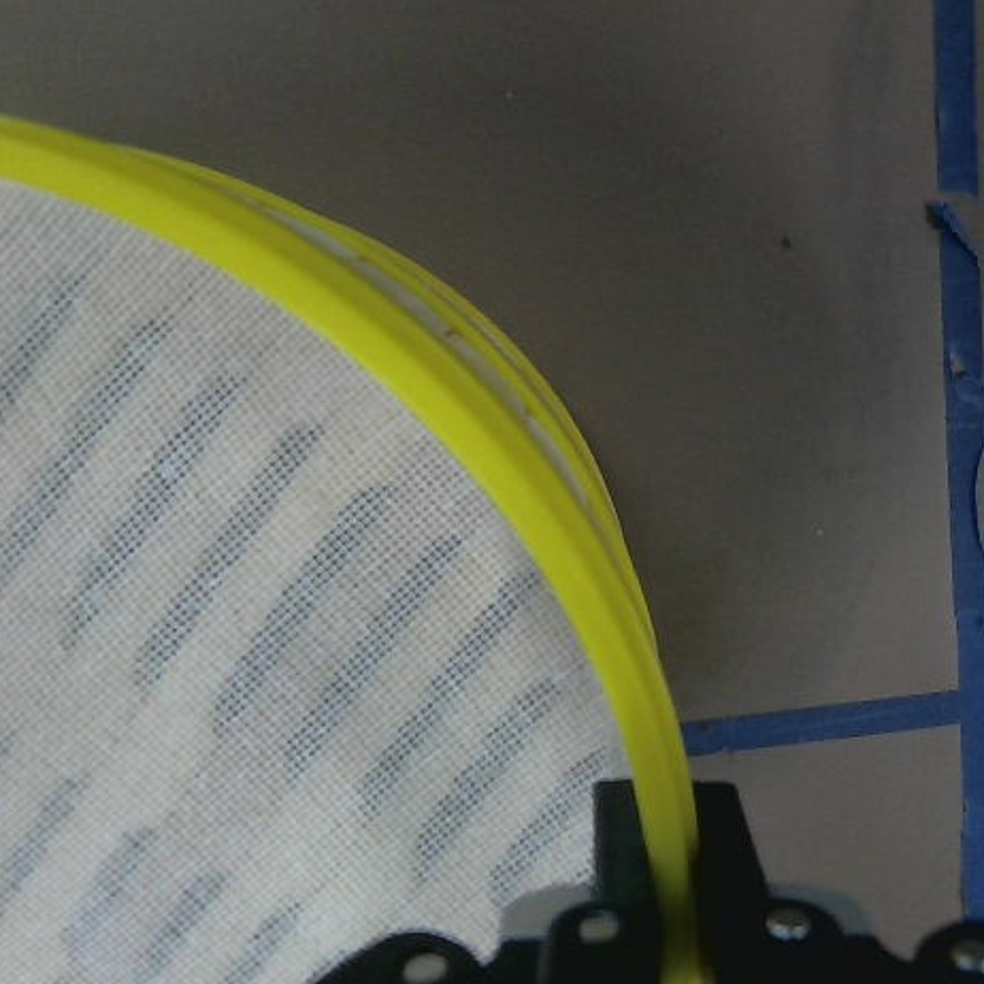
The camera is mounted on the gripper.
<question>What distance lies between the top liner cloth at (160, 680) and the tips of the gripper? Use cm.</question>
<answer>8.5 cm from the fingertips.</answer>
